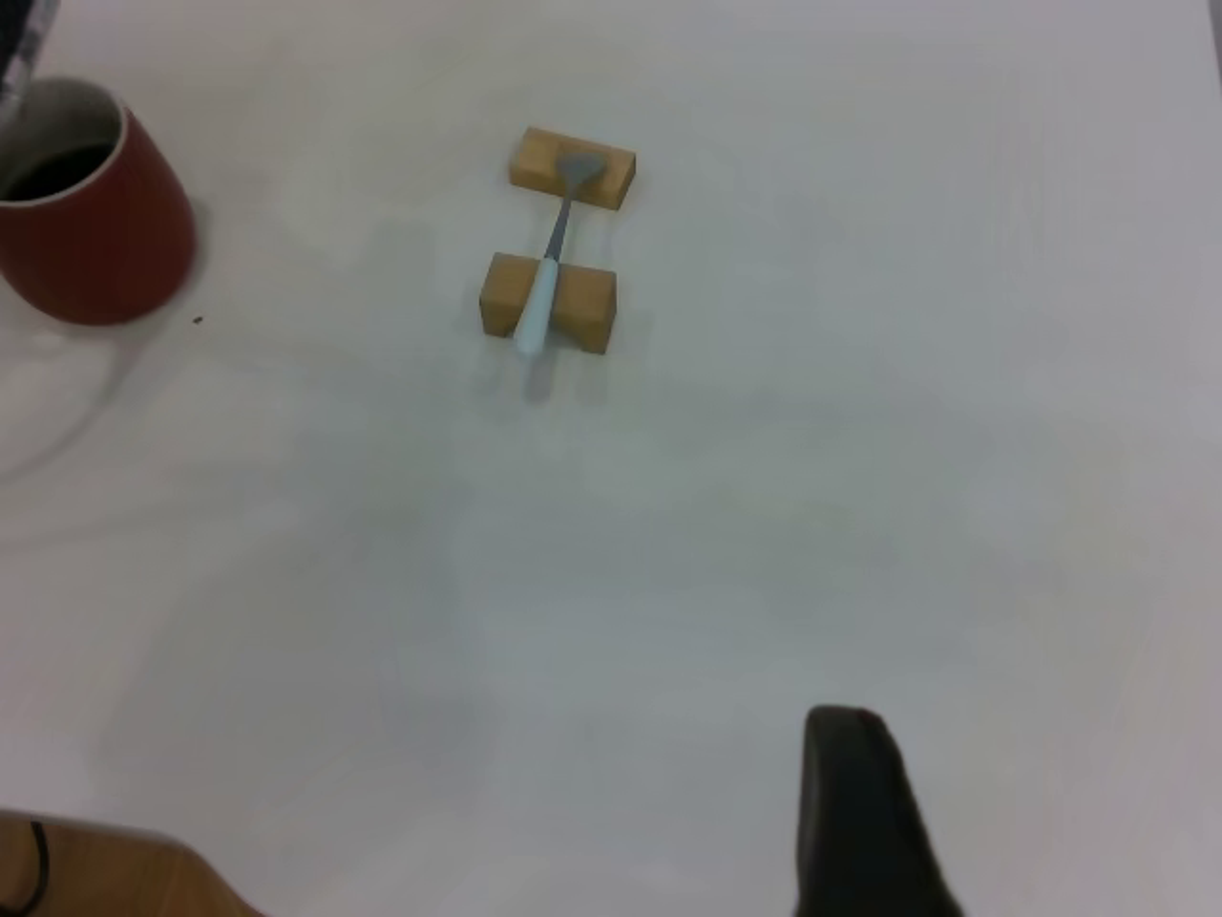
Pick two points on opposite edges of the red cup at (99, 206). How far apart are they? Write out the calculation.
Real size ~ 11.0 cm
Endpoints: (99, 86), (99, 323)
Size in the image = 323 - 86 = 237 px
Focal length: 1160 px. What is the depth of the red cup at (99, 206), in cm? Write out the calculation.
Depth = focal length * real size / size in the image = 1160 * 11.0 / 237 = 53.8 cm
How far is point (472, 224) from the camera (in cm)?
59.7
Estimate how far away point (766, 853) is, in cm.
43.3
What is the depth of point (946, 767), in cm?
45.0
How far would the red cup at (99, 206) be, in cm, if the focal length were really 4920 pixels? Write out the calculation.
Depth = focal length * real size / size in the image = 4920 * 11.0 / 237 = 228.4 cm
